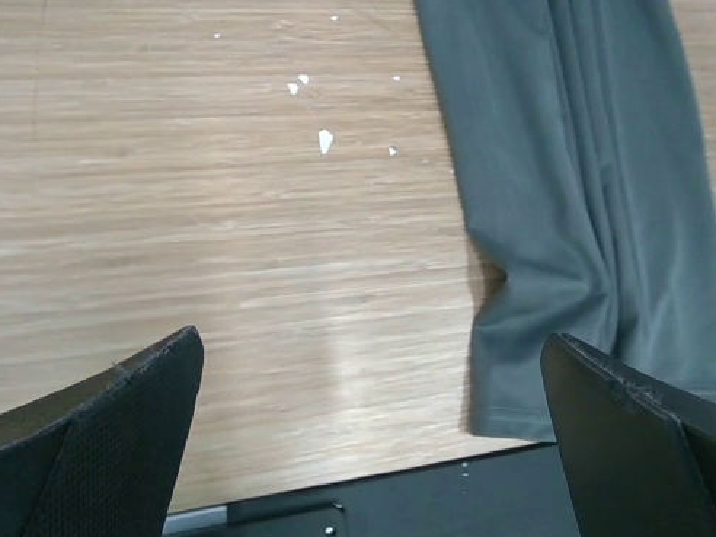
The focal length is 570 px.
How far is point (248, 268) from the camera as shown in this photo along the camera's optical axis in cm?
36.7

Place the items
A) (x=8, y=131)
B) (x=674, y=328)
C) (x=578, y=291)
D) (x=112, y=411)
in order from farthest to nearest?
1. (x=674, y=328)
2. (x=578, y=291)
3. (x=8, y=131)
4. (x=112, y=411)

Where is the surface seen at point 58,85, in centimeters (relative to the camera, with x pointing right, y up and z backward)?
(-18.4, 11.3, -36.1)

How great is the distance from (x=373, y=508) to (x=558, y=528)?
5.13 inches

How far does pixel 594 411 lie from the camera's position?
0.376ft

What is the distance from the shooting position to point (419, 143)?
40.1 cm

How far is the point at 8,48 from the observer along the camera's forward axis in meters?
0.358

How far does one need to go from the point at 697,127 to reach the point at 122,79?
42.8 cm

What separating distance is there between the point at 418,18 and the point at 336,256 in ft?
0.611

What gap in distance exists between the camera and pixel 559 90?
1.392ft

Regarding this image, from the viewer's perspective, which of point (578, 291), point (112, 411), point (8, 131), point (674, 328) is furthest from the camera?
point (674, 328)

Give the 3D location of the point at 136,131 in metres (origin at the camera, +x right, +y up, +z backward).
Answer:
(-0.139, 0.086, -0.366)

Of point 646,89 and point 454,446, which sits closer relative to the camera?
point 454,446

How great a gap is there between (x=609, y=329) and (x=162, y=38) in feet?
1.197

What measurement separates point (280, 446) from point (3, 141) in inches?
9.73

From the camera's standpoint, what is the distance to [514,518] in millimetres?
374

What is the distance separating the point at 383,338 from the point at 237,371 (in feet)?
0.312

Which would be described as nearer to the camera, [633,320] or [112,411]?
[112,411]

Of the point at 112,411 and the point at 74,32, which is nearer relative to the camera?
the point at 112,411

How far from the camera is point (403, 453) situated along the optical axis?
1.213ft

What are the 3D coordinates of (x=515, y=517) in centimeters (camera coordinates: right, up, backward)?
(10.6, -16.7, -37.4)

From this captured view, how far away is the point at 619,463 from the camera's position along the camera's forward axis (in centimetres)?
10.3

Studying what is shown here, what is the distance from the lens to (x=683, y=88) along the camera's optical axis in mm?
446
